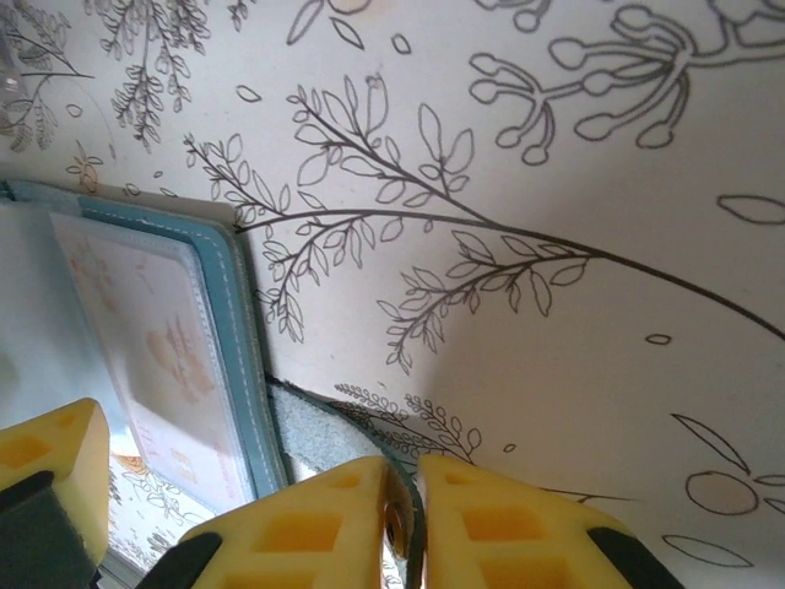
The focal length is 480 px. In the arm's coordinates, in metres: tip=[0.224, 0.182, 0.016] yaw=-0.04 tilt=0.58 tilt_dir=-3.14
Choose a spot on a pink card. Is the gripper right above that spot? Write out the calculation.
Pink card: at (160, 345)
Spot straight below the gripper: (410, 467)
Offset right in the picture ~ -0.076 m
Offset up in the picture ~ 0.005 m
Picture right, in the arm's axes = (cos(yaw), sin(yaw)) = (cos(-0.04), sin(-0.04)) = (0.999, -0.040)
Picture up, in the arm's axes = (-sin(yaw), cos(yaw)) = (0.040, 0.999)
Move = offset right * picture right + offset up * picture up = -0.076 * (0.999, -0.040) + 0.005 * (0.040, 0.999) = (-0.076, 0.008) m
New position = tip + move = (0.224, 0.182) + (-0.076, 0.008) = (0.148, 0.190) m
Length of the move = sqrt((-0.076)**2 + 0.008**2) = 0.076 m
Lined up (within 0.02 m)? 0.076 >= 0.02, so no
